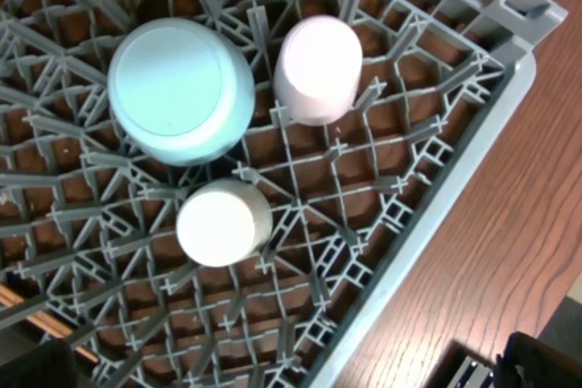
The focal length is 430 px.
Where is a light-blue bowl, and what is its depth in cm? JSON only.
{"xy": [180, 74], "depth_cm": 31.8}
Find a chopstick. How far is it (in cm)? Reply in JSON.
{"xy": [7, 297], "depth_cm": 41.3}
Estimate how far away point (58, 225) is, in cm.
41.5
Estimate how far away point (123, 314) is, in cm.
41.4
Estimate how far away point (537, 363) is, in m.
0.08
